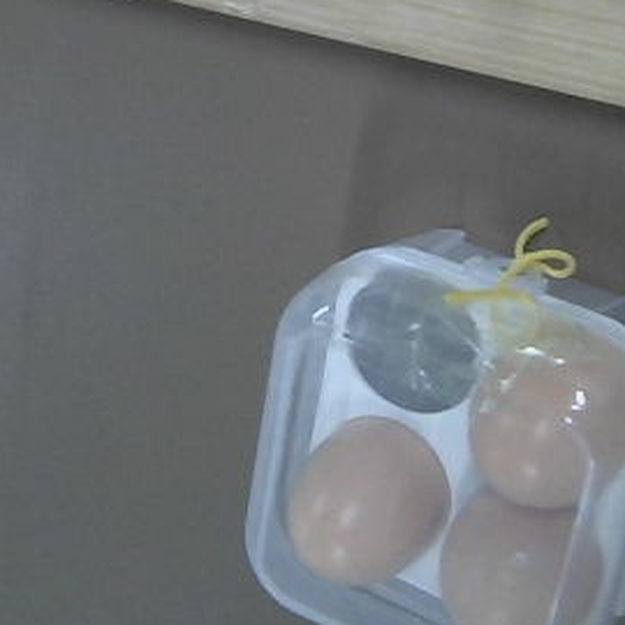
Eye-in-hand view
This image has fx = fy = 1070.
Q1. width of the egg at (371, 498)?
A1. 0.045 m.

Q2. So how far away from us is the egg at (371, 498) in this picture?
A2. 0.291 m.

